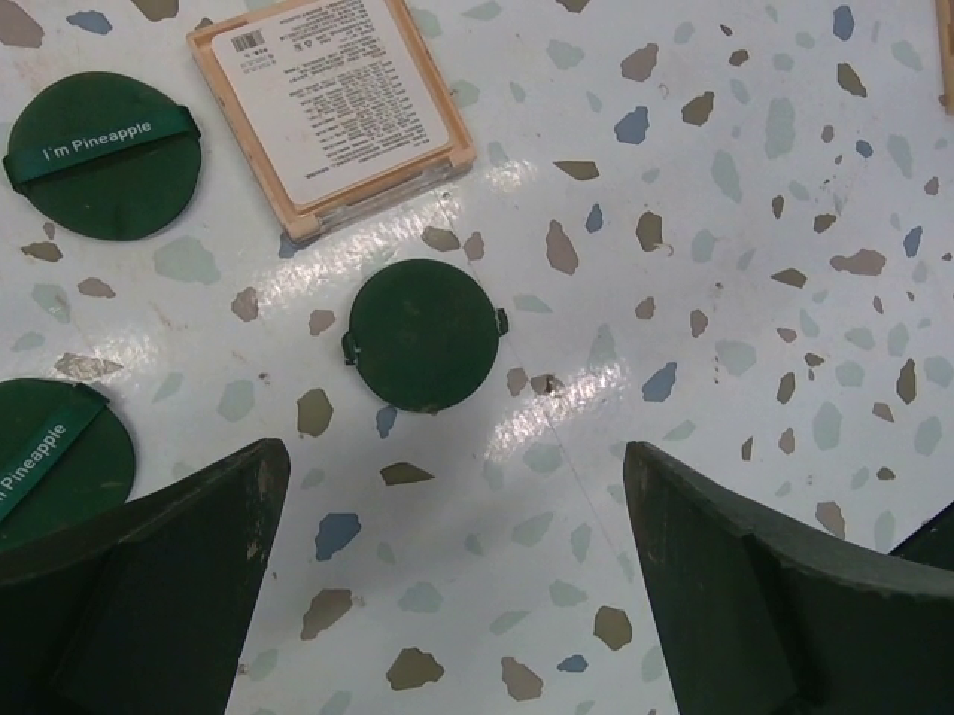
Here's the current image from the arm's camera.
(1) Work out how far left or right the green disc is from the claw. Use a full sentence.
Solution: Centering the tool tip on the green disc calls for a sideways translation of 0.5 inches to the left.
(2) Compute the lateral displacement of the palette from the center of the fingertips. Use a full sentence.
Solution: Measured sideways from the fingers, the position of the palette is 1.6 inches to the left.
